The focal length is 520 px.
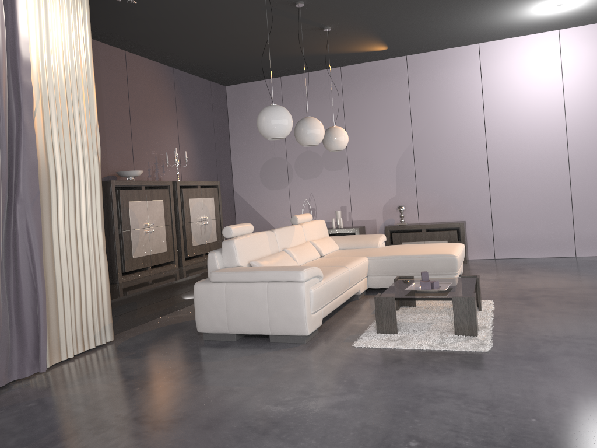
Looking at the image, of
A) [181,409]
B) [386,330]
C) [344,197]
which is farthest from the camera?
[344,197]

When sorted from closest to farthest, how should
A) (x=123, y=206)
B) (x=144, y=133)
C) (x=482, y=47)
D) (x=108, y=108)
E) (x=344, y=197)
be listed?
(x=123, y=206)
(x=108, y=108)
(x=144, y=133)
(x=482, y=47)
(x=344, y=197)

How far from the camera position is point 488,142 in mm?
7150

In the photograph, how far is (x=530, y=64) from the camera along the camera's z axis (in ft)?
22.7

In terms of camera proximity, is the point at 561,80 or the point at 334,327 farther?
the point at 561,80

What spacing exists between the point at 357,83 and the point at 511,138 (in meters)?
2.34

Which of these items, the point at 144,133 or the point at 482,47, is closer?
the point at 144,133

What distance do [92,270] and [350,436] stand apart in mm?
2595

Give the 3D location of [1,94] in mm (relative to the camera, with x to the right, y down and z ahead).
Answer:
(-1838, -641, 3196)

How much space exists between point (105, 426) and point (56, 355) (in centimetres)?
134

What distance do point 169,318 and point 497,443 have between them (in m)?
3.48

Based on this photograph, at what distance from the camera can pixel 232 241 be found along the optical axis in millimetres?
4171

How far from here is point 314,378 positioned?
2981mm

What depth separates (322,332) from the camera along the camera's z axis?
397 cm

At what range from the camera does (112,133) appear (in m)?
6.00

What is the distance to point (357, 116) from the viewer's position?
7.81 metres

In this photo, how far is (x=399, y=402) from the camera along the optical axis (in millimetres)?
2554

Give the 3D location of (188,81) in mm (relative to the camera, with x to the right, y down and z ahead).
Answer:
(-1619, -1715, 7567)

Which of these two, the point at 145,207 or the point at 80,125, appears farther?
the point at 145,207

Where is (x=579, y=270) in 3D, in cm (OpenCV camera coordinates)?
(314, 81, 578)

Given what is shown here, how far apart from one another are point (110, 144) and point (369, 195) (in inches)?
148

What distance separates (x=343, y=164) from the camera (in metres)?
7.92

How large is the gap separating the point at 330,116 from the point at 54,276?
5.17m
